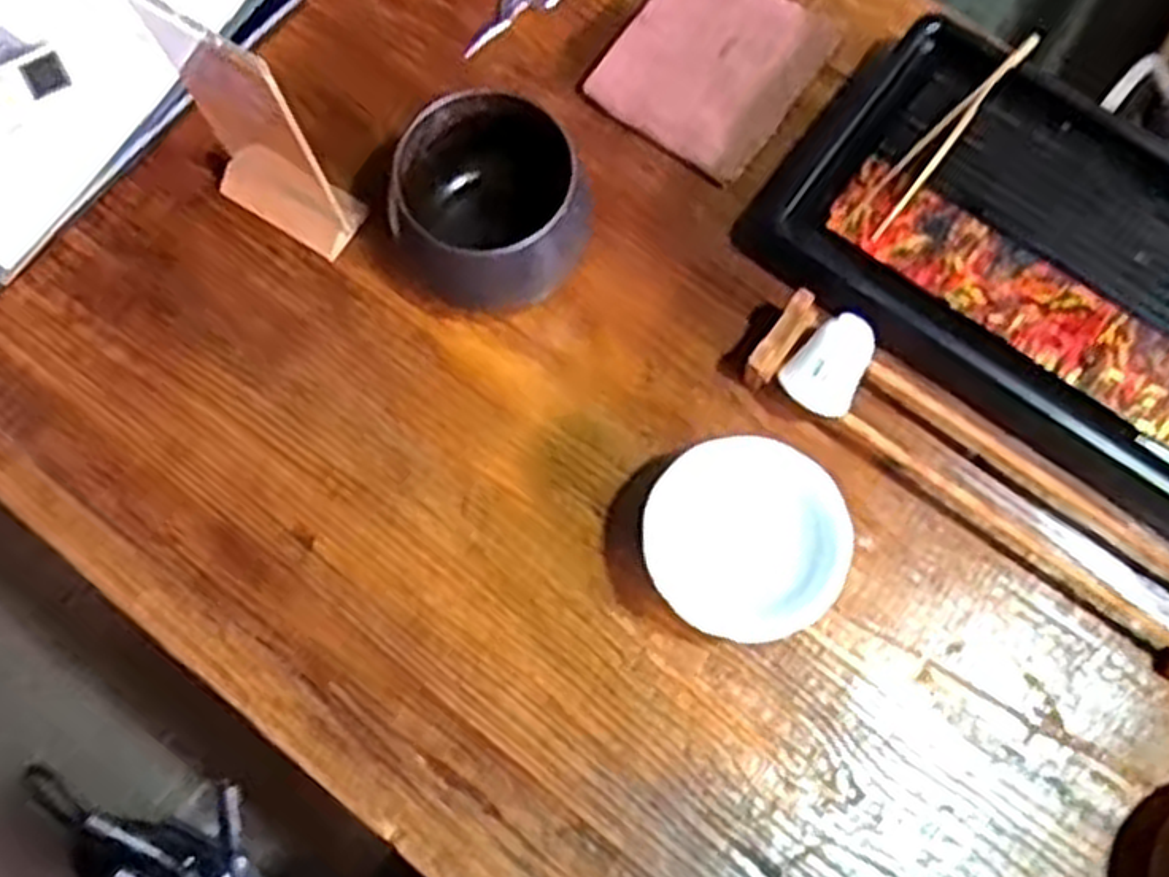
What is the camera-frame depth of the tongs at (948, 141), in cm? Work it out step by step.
Edges: (1042, 33), (860, 241)
Real size across the line of sight ≈ 18.2 cm
Size in the image = √((1042 - 860)² + (241 - 33)²) = 276 px
Focal length ≈ 1110 px
Depth = focal length · real size / size in the image = 1110 · 18.2 / 276 = 73.2 cm
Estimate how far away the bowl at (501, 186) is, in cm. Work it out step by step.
Edges: (488, 89), (488, 312)
Real size across the line of sight ≈ 15.0 cm
Size in the image = 312 - 89 = 223 px
Depth = focal length · real size / size in the image = 1110 · 15.0 / 223 = 74.7 cm
